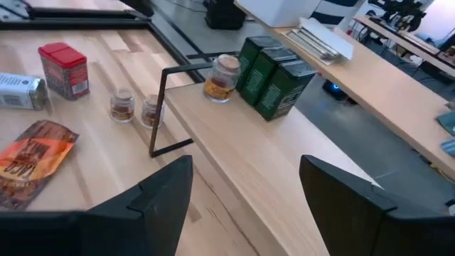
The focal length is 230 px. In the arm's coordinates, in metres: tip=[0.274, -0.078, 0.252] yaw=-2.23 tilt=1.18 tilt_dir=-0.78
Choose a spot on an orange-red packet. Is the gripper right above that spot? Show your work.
Orange-red packet: at (32, 157)
Going straight down, the gripper lands: below the picture
Error right in the picture ≈ -0.228 m
Error up in the picture ≈ 0.136 m
Picture right, in the arm's axes = (cos(yaw), sin(yaw)) = (cos(-2.23), sin(-2.23)) = (-0.612, -0.790)
Picture up, in the arm's axes = (-sin(yaw), cos(yaw)) = (0.790, -0.612)
Move = error right × picture right + error up × picture up = -0.228 × (-0.612, -0.790) + 0.136 × (0.790, -0.612) = (0.247, 0.097) m
Goal = tip + move = (0.274, -0.078) + (0.247, 0.097) = (0.521, 0.019) m
Distance to move = √(0.247² + 0.097²) = 0.265 m
Lined up (within 0.02 m)? 0.265 ≥ 0.02, so no
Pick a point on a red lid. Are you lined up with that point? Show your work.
Red lid: at (57, 52)
Going straight down, the gripper lands: below the picture
Error right in the picture ≈ -0.260 m
Error up in the picture ≈ 0.301 m
Picture right, in the arm's axes = (cos(yaw), sin(yaw)) = (cos(-2.23), sin(-2.23)) = (-0.612, -0.790)
Picture up, in the arm's axes = (-sin(yaw), cos(yaw)) = (0.790, -0.612)
Move = error right × picture right + error up × picture up = -0.260 × (-0.612, -0.790) + 0.301 × (0.790, -0.612) = (0.397, 0.021) m
Goal = tip + move = (0.274, -0.078) + (0.397, 0.021) = (0.671, -0.057) m
Distance to move = √(0.397² + 0.021²) = 0.398 m
Lined up (within 0.02 m)? 0.398 ≥ 0.02, so no
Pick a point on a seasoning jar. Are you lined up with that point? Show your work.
Seasoning jar: at (222, 80)
Going straight down, the gripper lands: below the picture
Error right in the picture ≈ 0.007 m
Error up in the picture ≈ 0.197 m
Picture right, in the arm's axes = (cos(yaw), sin(yaw)) = (cos(-2.23), sin(-2.23)) = (-0.612, -0.790)
Picture up, in the arm's axes = (-sin(yaw), cos(yaw)) = (0.790, -0.612)
Move = error right × picture right + error up × picture up = 0.007 × (-0.612, -0.790) + 0.197 × (0.790, -0.612) = (0.151, -0.126) m
Goal = tip + move = (0.274, -0.078) + (0.151, -0.126) = (0.425, -0.204) m
Distance to move = √(0.151² + (-0.126)²) = 0.197 m
Lined up (within 0.02 m)? 0.197 ≥ 0.02, so no
